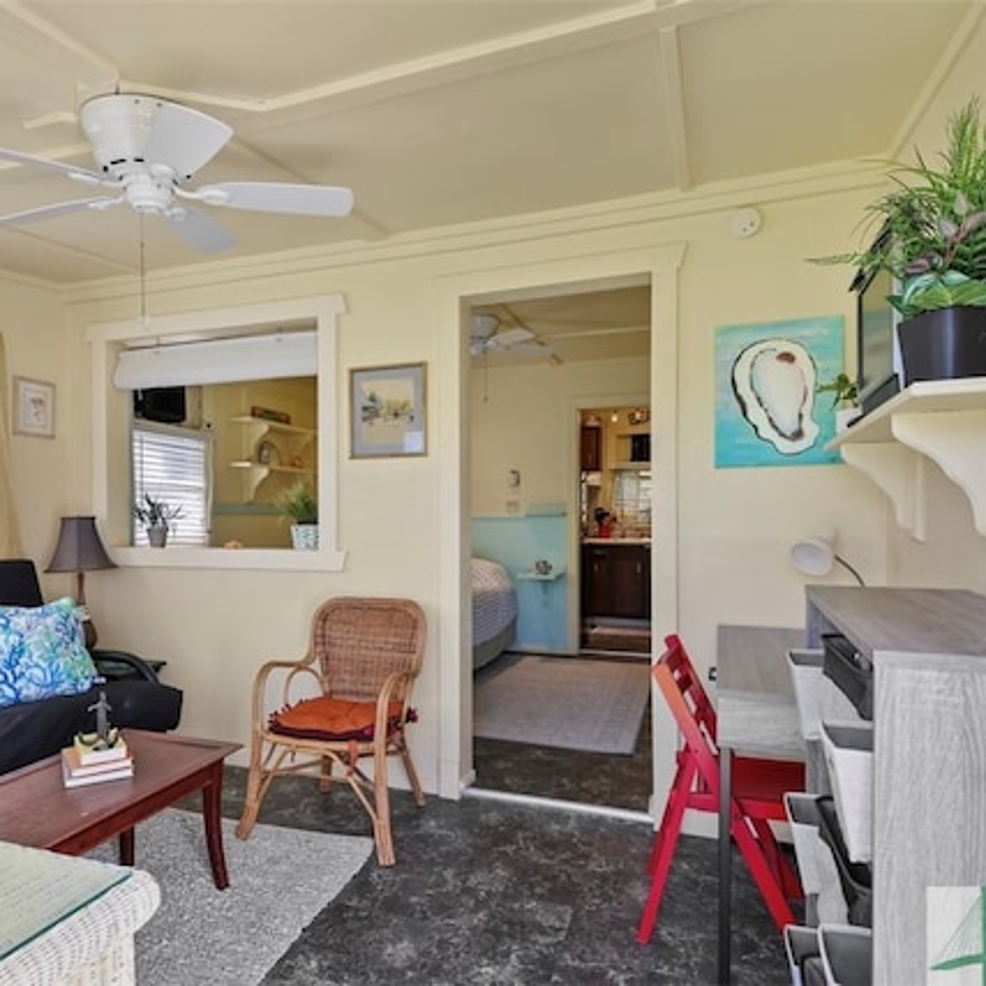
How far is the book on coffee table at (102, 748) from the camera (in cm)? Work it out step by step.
Edge pixels: (71, 750), (125, 741)
Physical size: about 15.9 cm
Size in the image = sqrt((125 - 71)^2 + (750 - 741)^2) = 55 px
Focal length: about 700 px
Depth = focal length * physical size / size in the image = 700 * 15.9 / 55 = 202.4 cm
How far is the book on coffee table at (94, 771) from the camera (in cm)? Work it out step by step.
Edge pixels: (61, 768), (133, 768)
Physical size: about 20.9 cm
Size in the image = 133 - 61 = 72 px
Depth = focal length * physical size / size in the image = 700 * 20.9 / 72 = 203.2 cm
